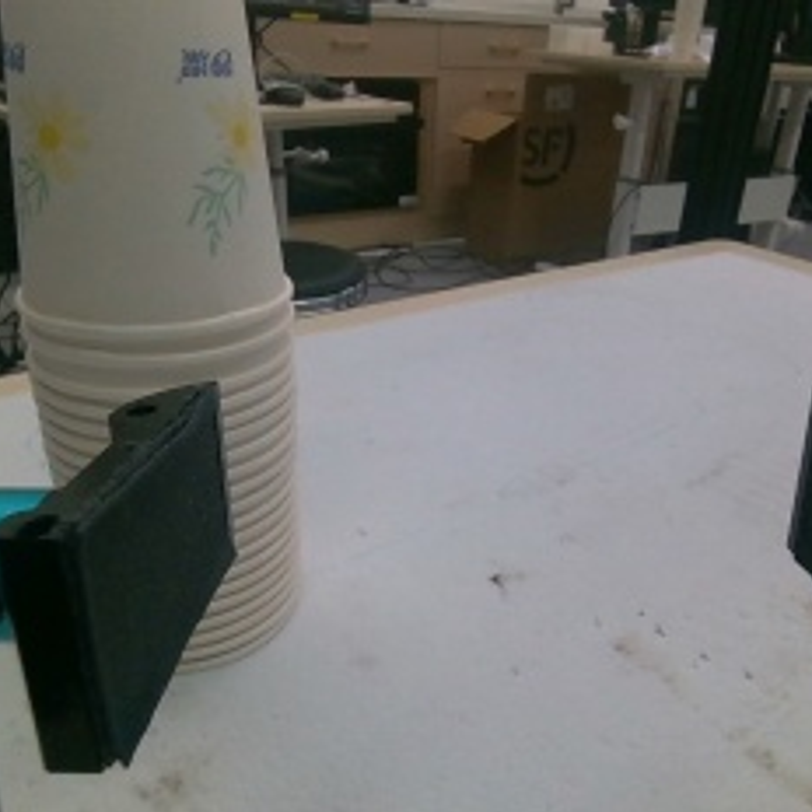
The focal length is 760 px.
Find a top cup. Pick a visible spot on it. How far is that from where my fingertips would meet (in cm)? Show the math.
Where the fingertips would meet: at (509, 469), depth ≈ 11.4 cm
Top cup: at (148, 236), depth ≈ 17.5 cm
Forward = object depth - fingertip depth = 17.5 - 11.4 = 6.1 cm
Right of the fingertips ≈ -7.8 cm
Down from the fingertips ≈ -5.0 cm
Distance = √(forward² + right² + down²) = √(6.1² + (-7.8)² + (-5.0)²) = 11.1 cm
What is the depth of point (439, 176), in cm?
296.7
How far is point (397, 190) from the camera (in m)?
2.952
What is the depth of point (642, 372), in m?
0.448
